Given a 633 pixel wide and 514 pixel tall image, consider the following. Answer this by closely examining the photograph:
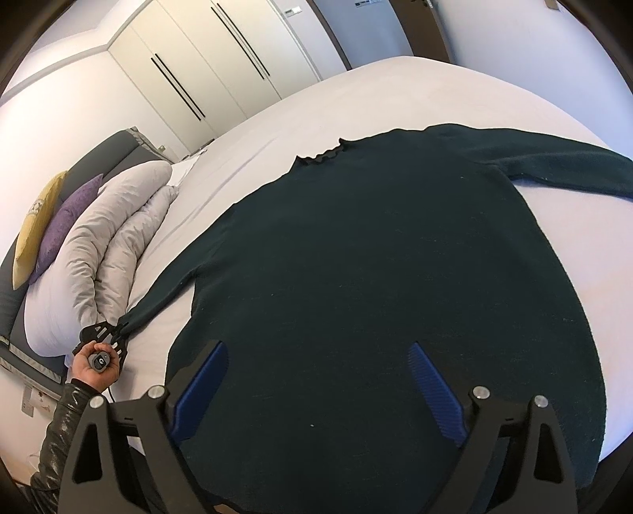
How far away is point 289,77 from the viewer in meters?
1.670

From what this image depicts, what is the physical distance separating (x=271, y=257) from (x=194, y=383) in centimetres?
23.6

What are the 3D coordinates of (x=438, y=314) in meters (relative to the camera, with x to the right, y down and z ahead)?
(0.090, 0.032, 0.166)

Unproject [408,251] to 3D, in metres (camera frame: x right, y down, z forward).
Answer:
(0.081, -0.018, 0.211)

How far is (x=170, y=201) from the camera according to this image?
88.0 centimetres

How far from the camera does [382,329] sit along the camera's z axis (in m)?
0.183

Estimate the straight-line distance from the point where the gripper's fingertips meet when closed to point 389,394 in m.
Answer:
0.072

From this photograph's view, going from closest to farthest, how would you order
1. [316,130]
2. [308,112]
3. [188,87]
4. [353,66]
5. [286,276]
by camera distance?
[286,276] → [316,130] → [308,112] → [188,87] → [353,66]

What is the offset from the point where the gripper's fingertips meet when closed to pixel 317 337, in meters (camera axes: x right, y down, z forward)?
(-0.003, 0.021, 0.078)

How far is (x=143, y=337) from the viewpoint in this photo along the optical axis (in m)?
0.389

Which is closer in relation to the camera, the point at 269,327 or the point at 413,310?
the point at 413,310

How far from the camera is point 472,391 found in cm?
6.3

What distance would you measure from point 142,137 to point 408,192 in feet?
7.353

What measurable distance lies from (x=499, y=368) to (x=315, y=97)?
1073 mm

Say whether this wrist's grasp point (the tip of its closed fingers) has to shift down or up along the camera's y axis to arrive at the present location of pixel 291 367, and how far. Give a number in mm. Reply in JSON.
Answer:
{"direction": "down", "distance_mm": 48}

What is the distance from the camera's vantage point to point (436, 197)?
0.230 meters

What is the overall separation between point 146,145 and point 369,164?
6.893 feet

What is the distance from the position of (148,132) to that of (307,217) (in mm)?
2453

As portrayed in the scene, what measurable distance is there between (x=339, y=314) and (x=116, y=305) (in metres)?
0.663

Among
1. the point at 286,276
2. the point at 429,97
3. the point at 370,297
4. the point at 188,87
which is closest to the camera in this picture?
the point at 370,297

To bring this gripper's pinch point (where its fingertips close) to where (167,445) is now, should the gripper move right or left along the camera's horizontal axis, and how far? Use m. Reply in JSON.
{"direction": "left", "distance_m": 0.043}

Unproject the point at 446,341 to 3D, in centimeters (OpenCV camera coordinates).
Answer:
(9.1, 4.9, 15.2)

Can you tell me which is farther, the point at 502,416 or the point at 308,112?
the point at 308,112

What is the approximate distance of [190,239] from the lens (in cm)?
52.1

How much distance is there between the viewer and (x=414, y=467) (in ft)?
0.362

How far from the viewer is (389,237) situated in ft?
0.758

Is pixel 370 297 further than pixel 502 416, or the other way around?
pixel 370 297
